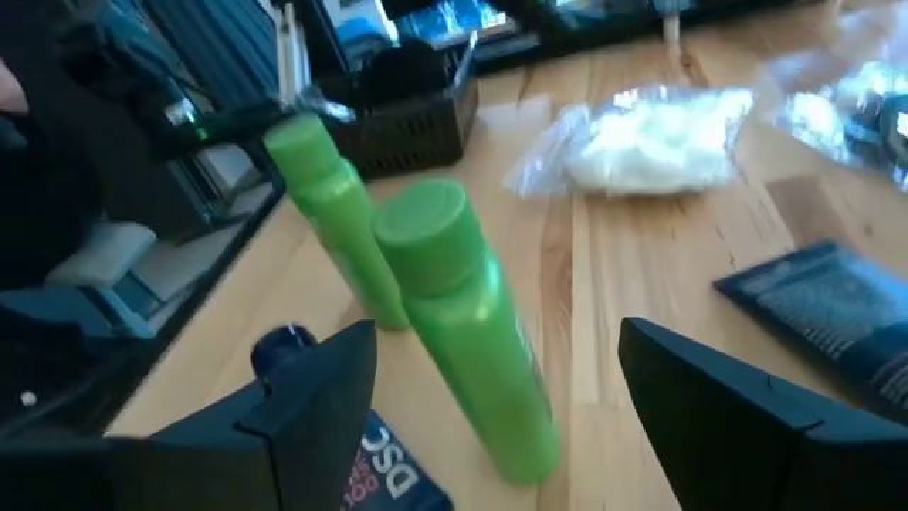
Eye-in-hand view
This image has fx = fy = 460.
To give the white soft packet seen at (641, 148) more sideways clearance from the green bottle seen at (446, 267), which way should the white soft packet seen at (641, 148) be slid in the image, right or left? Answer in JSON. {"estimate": "right"}
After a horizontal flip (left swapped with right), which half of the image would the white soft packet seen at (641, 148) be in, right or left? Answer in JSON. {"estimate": "left"}
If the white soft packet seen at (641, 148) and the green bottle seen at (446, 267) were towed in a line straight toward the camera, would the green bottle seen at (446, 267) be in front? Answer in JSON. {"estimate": "yes"}
